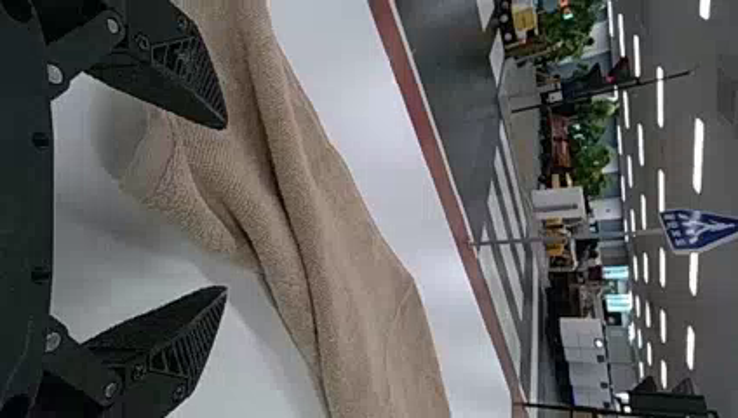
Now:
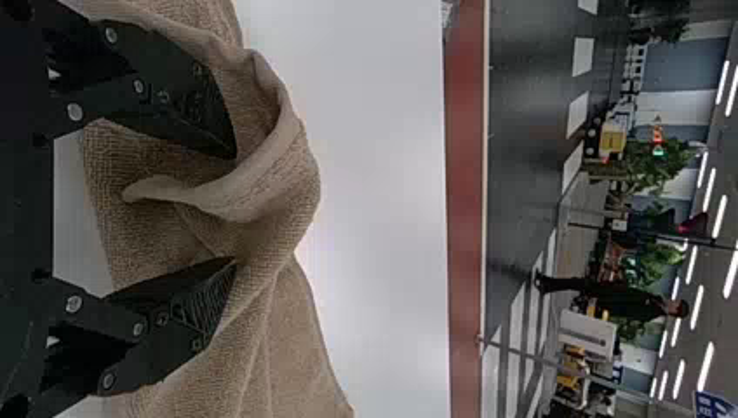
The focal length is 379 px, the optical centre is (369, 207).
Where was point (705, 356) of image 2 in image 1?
[659, 182]
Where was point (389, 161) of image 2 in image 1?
[341, 75]
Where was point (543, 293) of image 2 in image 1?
[511, 183]
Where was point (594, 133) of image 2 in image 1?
[506, 17]
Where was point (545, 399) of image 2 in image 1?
[543, 274]
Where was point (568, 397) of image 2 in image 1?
[561, 265]
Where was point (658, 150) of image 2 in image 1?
[568, 13]
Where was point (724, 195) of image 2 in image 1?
[635, 35]
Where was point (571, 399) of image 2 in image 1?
[565, 265]
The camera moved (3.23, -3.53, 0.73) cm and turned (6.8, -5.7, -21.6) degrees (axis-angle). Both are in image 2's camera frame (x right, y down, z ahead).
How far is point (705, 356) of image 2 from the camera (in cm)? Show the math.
Same point in image 1: (659, 182)
Lens distortion: small
With the camera's turn undone = (659, 182) rotated by (-6.8, 5.7, 21.6) degrees = (707, 353)
Disparity in y = 353 - 356 = -3 px, too small to triangulate
Estimated depth ≈ 717.7 cm
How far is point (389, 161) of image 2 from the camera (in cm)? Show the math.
Same point in image 1: (341, 75)
Lens distortion: small
With the camera's turn undone = (341, 75) rotated by (-6.8, 5.7, 21.6) degrees = (419, 128)
Disparity in y = 128 - 161 = -33 px
Pixels from centre = 128 - 207 = -79 px
Depth = (focal length × move down - pixels from centre × move ahead) / disparity = (379 × (-3.53) - (-79) × 0.73) / (-33) = (-1337.87 - (-57.67)) / (-33) = -1280.2 / (-33) = 38.8 cm
